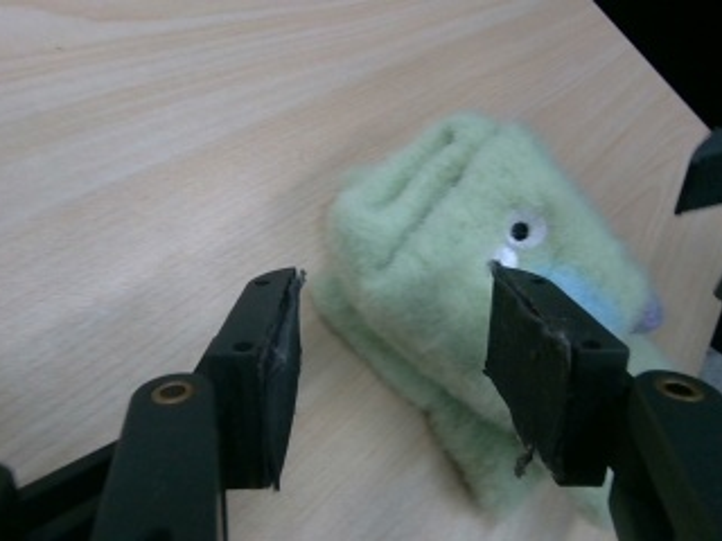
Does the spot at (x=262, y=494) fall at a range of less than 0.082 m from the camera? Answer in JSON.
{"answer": false}
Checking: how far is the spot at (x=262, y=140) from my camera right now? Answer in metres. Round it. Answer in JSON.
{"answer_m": 0.16}
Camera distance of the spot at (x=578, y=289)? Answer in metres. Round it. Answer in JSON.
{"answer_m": 0.11}
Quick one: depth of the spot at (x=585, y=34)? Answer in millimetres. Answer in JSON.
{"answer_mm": 312}
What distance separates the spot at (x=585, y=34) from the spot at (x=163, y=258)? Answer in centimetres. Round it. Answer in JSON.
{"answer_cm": 30}
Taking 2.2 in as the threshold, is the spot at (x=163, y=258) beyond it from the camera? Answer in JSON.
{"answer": true}
